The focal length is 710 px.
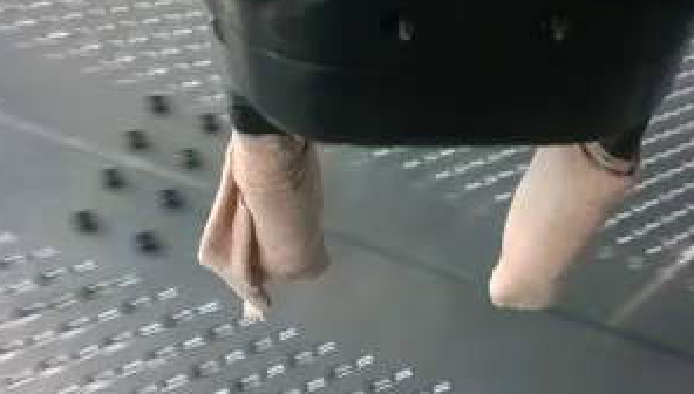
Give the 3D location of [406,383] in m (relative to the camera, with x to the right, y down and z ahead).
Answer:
(0.029, 0.091, 0.346)

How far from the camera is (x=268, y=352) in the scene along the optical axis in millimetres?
340

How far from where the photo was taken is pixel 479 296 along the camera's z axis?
0.387m

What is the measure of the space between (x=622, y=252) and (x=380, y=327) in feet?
0.560

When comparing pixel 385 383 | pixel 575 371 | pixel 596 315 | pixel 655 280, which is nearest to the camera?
pixel 385 383

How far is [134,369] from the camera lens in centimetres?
32.1

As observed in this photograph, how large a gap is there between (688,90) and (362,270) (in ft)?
1.099

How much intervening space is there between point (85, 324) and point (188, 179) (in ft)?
0.318

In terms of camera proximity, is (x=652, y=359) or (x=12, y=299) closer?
(x=12, y=299)

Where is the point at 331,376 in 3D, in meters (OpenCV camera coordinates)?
(-0.007, 0.086, 0.340)

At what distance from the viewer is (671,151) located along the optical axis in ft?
1.646

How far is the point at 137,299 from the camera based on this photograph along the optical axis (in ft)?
1.122

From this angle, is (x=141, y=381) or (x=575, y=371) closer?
(x=141, y=381)

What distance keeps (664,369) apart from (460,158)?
170 mm

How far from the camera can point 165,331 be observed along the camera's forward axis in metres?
0.335

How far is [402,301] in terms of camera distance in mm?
375

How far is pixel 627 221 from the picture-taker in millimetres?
449

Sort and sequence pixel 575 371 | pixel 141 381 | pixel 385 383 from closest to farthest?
pixel 141 381
pixel 385 383
pixel 575 371

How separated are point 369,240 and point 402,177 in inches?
2.13

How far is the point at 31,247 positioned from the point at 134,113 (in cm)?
10.0

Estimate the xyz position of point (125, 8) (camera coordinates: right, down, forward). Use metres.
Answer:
(-0.139, -0.119, 0.460)

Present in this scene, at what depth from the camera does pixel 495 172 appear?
449 millimetres

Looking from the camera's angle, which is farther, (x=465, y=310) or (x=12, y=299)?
(x=465, y=310)
